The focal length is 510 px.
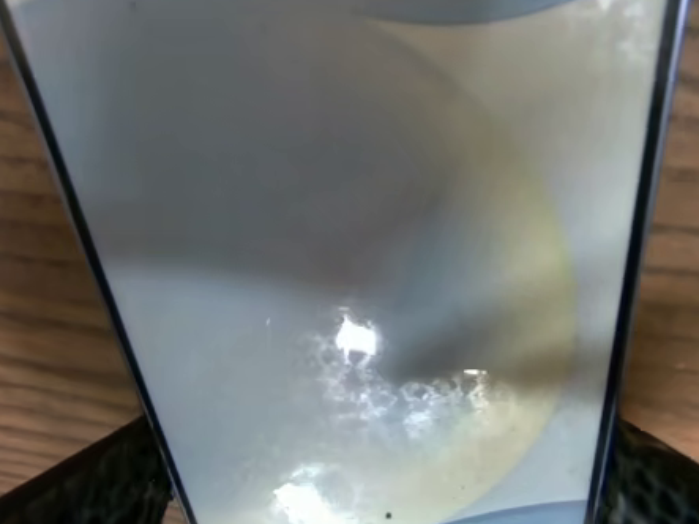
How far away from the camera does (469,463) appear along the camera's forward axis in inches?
3.50

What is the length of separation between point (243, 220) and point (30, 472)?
0.077m

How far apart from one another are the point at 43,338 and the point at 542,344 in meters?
0.084

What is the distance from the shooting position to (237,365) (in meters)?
0.085

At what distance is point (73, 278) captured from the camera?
0.280 ft

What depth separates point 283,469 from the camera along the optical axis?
0.306ft

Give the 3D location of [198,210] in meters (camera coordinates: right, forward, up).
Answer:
(-0.021, 0.074, 0.007)

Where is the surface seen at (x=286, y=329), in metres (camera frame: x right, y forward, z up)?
(-0.010, 0.081, -0.010)

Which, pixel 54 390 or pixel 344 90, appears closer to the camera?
pixel 344 90

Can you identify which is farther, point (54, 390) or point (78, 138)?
point (54, 390)

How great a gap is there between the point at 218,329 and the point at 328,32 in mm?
47

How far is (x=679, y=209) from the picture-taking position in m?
0.071

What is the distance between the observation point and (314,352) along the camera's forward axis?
0.082 m

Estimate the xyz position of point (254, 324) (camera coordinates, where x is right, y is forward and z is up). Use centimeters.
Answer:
(-1.4, 8.1, -1.0)

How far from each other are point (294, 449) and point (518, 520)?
44mm

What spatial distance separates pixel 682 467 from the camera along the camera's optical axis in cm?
7.0

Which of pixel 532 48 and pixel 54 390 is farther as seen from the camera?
pixel 54 390

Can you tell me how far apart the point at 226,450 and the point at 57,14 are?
0.232ft

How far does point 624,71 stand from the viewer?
6.2 cm

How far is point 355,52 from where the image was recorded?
0.063 metres

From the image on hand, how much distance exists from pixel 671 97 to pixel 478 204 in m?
0.029
